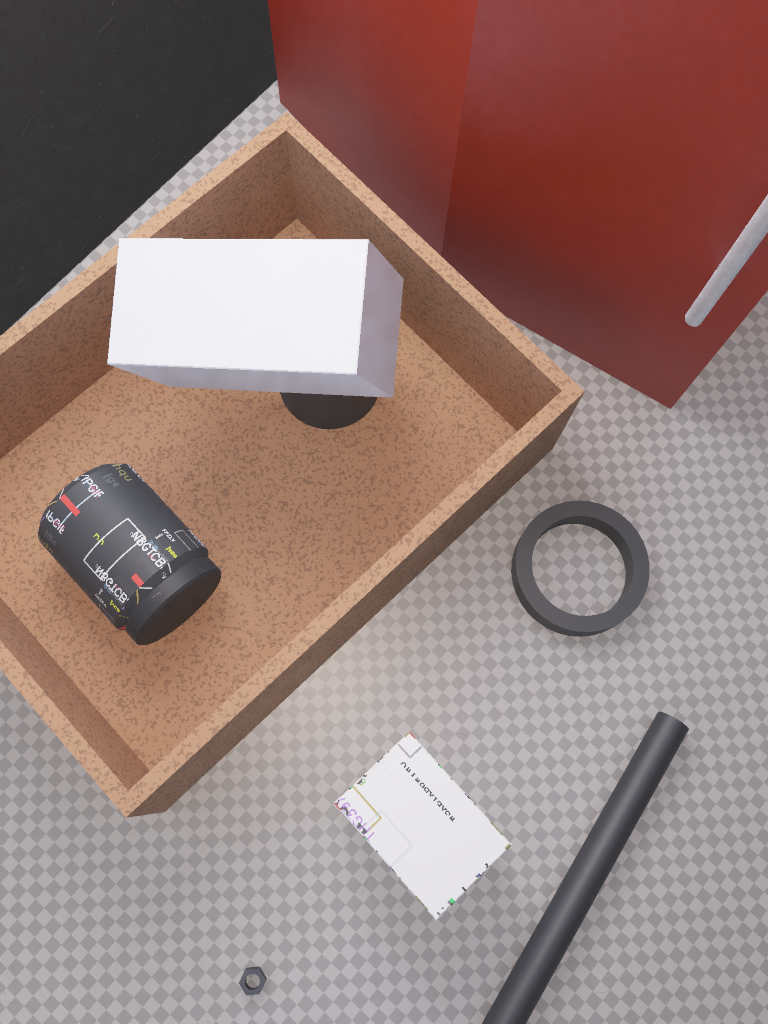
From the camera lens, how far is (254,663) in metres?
0.733

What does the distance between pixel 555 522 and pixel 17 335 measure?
406 mm

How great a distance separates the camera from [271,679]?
614mm

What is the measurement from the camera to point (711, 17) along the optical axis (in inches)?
18.01

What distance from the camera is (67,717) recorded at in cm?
61.0

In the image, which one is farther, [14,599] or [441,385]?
[441,385]

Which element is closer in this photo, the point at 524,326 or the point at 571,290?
the point at 571,290

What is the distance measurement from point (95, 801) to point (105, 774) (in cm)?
12.7

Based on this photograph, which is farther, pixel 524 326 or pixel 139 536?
pixel 524 326

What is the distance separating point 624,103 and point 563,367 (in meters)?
0.289

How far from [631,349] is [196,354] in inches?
13.16

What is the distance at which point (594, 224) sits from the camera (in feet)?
2.101

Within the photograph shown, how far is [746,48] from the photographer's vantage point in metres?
0.461

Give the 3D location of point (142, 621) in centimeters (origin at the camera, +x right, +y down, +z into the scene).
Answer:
(-16.3, 7.4, 66.8)

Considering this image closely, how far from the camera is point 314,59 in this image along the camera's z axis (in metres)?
0.754

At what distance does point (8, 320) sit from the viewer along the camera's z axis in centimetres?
121.8

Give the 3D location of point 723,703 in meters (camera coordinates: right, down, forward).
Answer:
(0.252, 0.142, 0.735)
